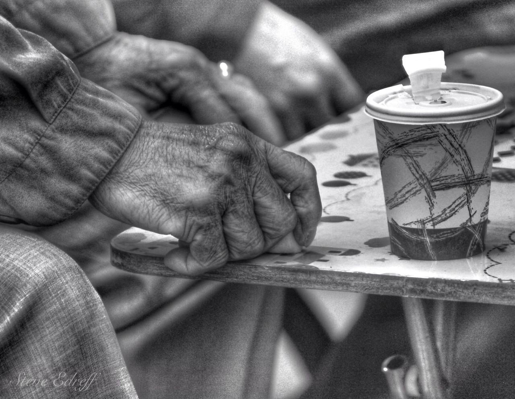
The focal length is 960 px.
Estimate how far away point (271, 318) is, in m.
0.813
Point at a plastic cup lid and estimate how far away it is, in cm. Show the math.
Position in the image: (439, 110)
Edge pixels: (364, 108), (503, 102)
Apparent span = sqrt((503 - 364)^2 + (108 - 102)^2) = 139 px
Actual span: about 8.1 cm
Distance from the camera = focal length * actual span / apparent span = 960 * 8.1 / 139 = 55.9 cm
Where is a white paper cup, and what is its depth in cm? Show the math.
Position in the image: (436, 167)
Edge pixels: (437, 258), (442, 82)
Apparent span = sqrt((442 - 437)^2 + (258 - 82)^2) = 176 px
Actual span: about 10.4 cm
Distance from the camera = focal length * actual span / apparent span = 960 * 10.4 / 176 = 56.7 cm
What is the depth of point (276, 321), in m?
0.812
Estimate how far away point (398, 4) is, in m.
0.829
